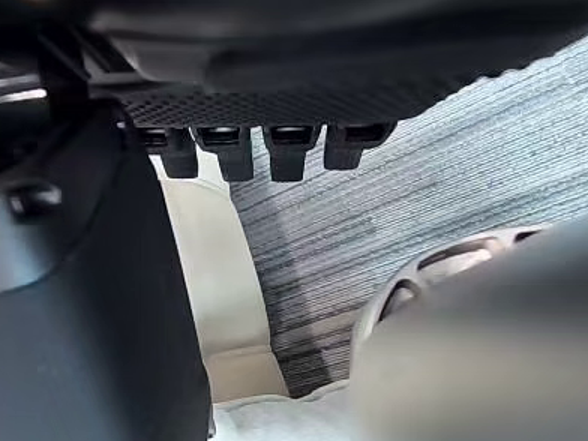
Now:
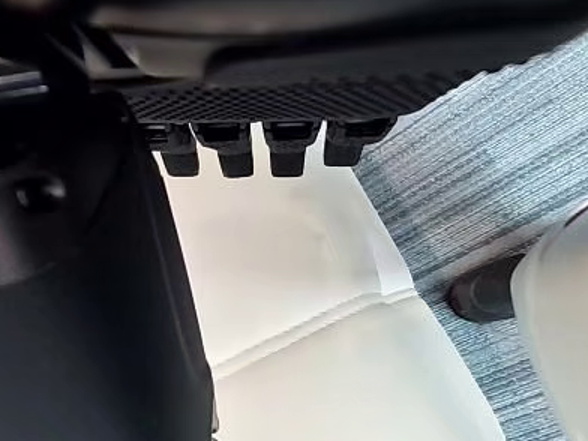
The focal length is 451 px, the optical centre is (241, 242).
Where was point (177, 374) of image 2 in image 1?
on the gripper
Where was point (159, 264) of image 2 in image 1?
on the gripper
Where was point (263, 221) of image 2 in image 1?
hidden
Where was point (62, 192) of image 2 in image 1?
on the gripper
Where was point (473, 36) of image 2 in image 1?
on the gripper
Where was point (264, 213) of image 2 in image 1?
hidden
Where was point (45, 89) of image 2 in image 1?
on the gripper
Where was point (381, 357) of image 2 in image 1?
out of view
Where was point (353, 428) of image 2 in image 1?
out of view
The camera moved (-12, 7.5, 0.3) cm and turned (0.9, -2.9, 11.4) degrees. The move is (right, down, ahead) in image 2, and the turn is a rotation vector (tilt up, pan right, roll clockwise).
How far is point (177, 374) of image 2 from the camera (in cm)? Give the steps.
Same point in image 1: it moves with the camera, so can't triangulate
Estimated depth ≈ 6.6 cm
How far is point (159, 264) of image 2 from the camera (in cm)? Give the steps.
Same point in image 1: it moves with the camera, so can't triangulate
Estimated depth ≈ 6.4 cm
